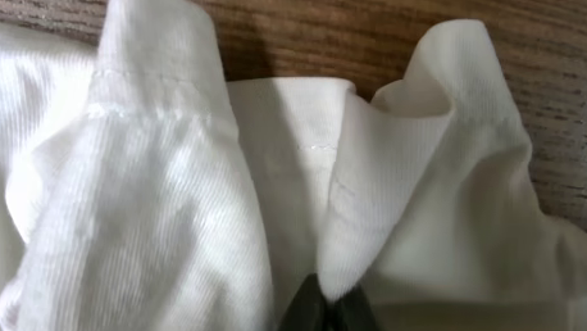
Taking 100 mm as the threshold, is the white cloth near [155, 198] beyond it from the camera? (yes/no)
no
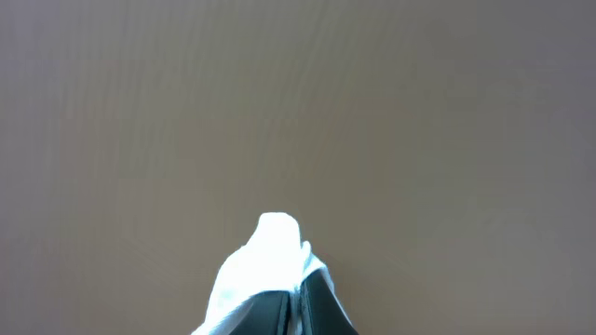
Taking 600 mm as the threshold, is the spot at [392, 203] beyond it from the camera? (yes/no)
no
